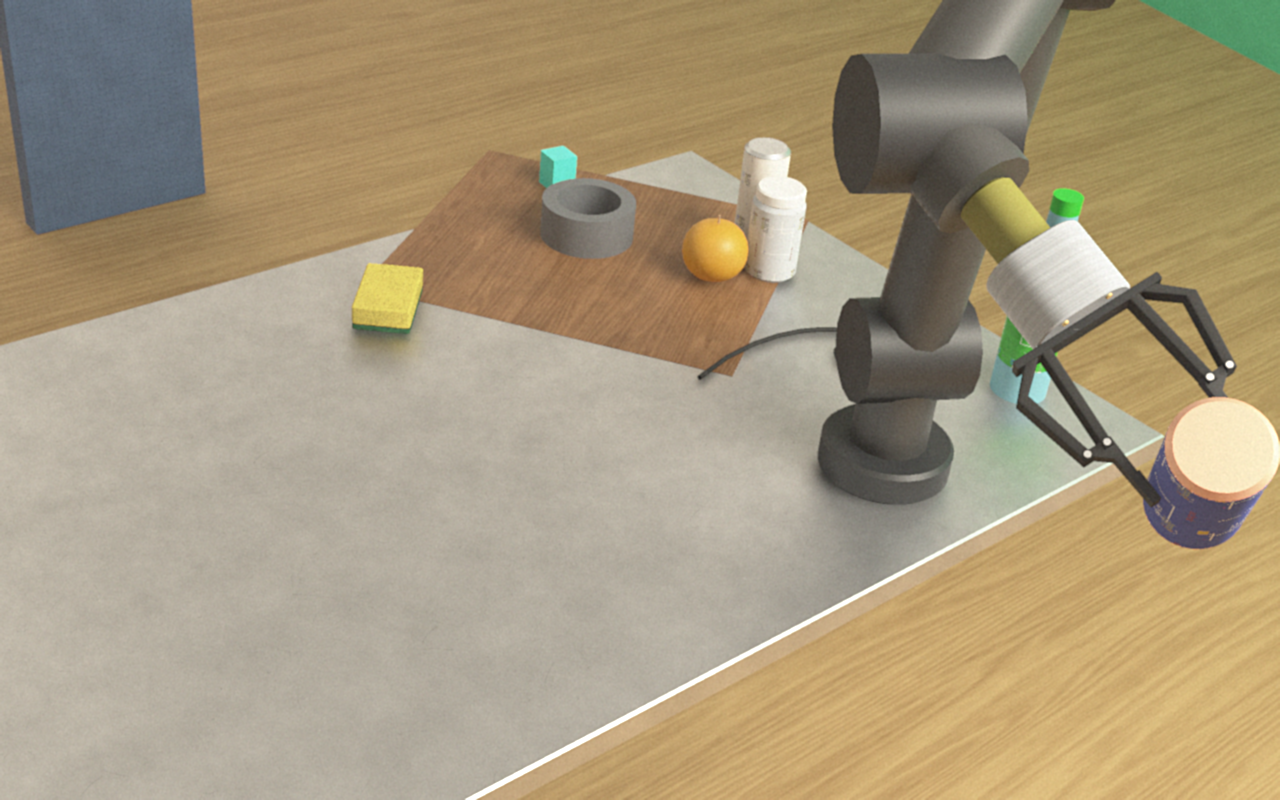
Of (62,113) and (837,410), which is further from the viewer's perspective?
(62,113)

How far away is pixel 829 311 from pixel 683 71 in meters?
2.765

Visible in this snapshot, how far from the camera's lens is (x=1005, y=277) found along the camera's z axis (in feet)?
3.508

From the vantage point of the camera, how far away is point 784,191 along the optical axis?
1.806 meters

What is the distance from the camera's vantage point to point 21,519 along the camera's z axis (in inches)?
55.22

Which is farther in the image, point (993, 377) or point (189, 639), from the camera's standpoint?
point (993, 377)

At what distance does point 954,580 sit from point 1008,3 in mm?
1725

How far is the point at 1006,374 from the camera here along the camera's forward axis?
1.682 meters

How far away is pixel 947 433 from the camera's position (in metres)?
1.635

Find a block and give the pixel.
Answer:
(557, 165)

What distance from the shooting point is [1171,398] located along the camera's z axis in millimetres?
3277

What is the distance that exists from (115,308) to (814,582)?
7.168 feet

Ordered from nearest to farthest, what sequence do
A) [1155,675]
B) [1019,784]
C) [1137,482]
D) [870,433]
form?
1. [1137,482]
2. [870,433]
3. [1019,784]
4. [1155,675]

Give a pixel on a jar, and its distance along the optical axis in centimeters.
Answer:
(775, 229), 181.2 centimeters

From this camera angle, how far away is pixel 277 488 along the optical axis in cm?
146.9

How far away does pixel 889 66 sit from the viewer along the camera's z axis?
1.096 metres

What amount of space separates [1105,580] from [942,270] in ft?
5.085

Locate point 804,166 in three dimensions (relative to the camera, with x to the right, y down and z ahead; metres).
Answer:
(0.412, -0.585, 4.025)

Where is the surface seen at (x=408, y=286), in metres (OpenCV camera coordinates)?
(-0.249, -0.122, 1.726)
